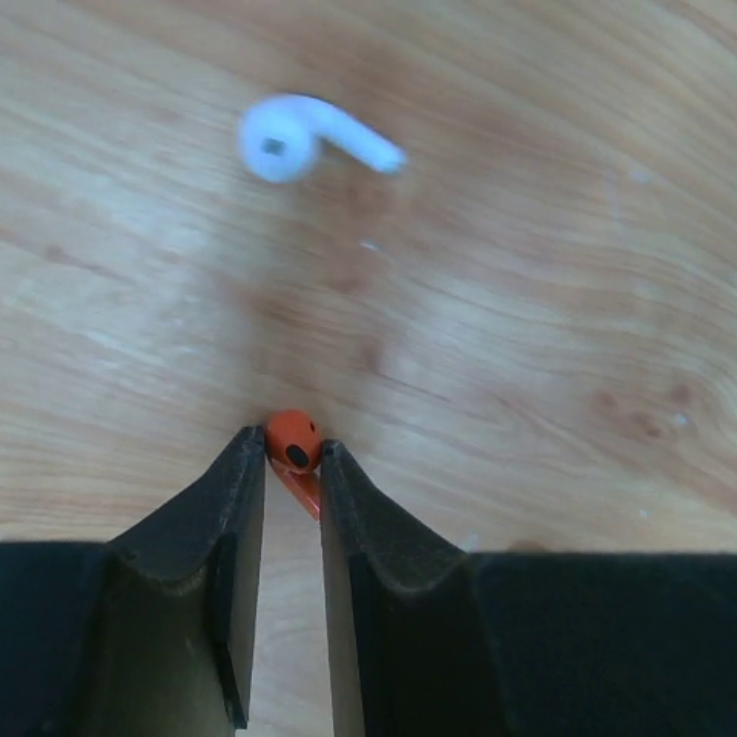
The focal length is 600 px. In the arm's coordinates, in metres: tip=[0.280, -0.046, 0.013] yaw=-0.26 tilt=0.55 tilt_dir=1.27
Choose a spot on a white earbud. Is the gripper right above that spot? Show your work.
White earbud: at (307, 138)
Spot straight below the gripper: (290, 448)
Gap right in the image ≈ 0.003 m
Gap up in the image ≈ 0.071 m
Image right, in the arm's axes = (cos(yaw), sin(yaw)) = (cos(-0.26), sin(-0.26)) = (0.966, -0.257)
Image up, in the arm's axes = (-sin(yaw), cos(yaw)) = (0.257, 0.966)
Move = gap right · image right + gap up · image up = 0.003 · (0.966, -0.257) + 0.071 · (0.257, 0.966) = (0.021, 0.068) m
Target = tip + move = (0.280, -0.046) + (0.021, 0.068) = (0.301, 0.022) m
Distance to move = √(0.021² + 0.068²) = 0.071 m
Lined up (within 0.02 m)? 0.071 ≥ 0.02, so no
